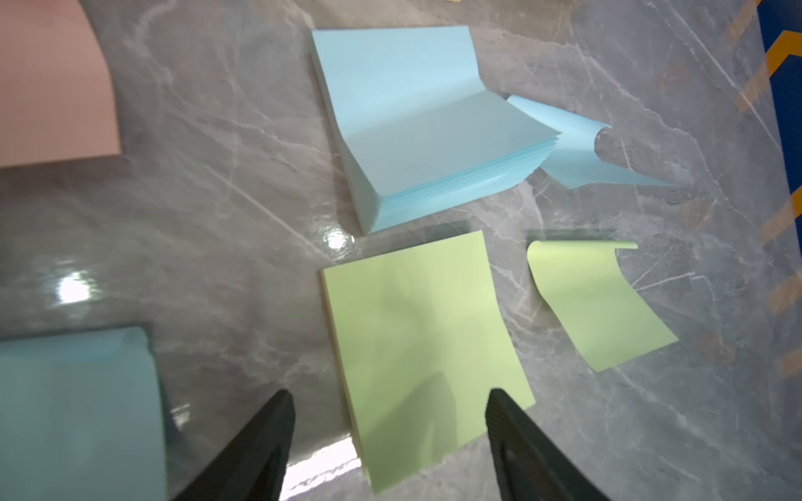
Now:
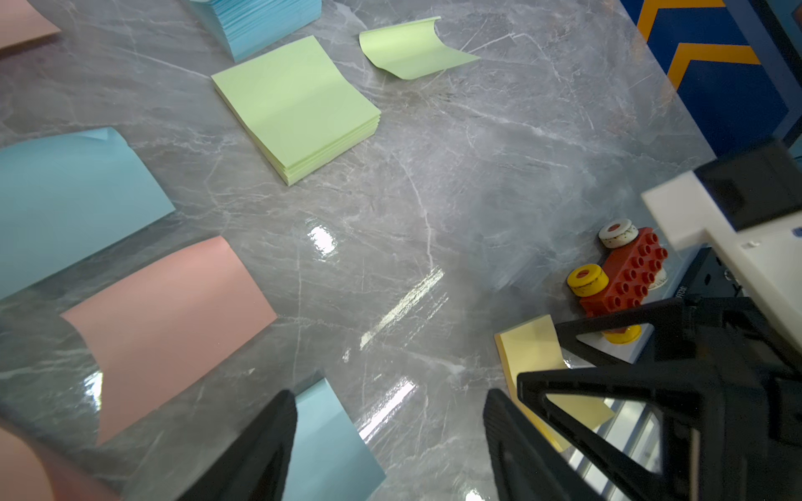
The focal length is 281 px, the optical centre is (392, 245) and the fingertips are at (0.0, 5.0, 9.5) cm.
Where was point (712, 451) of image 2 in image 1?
out of view
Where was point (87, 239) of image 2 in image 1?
out of view
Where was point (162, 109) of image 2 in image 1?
[229, 289]
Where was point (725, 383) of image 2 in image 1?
out of view
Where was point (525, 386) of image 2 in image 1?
out of view
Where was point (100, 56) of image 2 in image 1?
[173, 174]
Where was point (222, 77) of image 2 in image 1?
[339, 272]
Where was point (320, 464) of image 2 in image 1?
out of view
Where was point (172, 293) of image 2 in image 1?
out of view
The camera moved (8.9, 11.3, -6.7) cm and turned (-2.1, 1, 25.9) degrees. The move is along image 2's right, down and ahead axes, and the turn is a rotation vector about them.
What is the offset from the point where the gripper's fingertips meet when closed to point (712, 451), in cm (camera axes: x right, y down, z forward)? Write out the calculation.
Match in image 1: out of view, so can't triangulate
Depth ≈ 9.8 cm
Right of the camera ≈ 11.2 cm
Down from the camera ≈ 6.7 cm
From the fingertips = (right, down, depth) − fingertips = (11.2, 6.7, 9.8) − (0.0, 5.0, 9.5) = (11.2, 1.7, 0.3) cm
Would the fingertips close on that exact spot? no
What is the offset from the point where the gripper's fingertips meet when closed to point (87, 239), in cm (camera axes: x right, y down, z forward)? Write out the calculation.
Match in image 1: out of view, so can't triangulate
Depth ≈ 13.5 cm
Right of the camera = (x − centre x) × depth / focal length = (87 − 392) × 13.5 / 281 = -14.7 cm
Down from the camera = (y − centre y) × depth / focal length = (239 − 245) × 13.5 / 281 = -0.3 cm
From the fingertips = (right, down, depth) − fingertips = (-14.7, -0.3, 13.5) − (0.0, 5.0, 9.5) = (-14.7, -5.3, 4.0) cm
Would the fingertips close on that exact spot? no
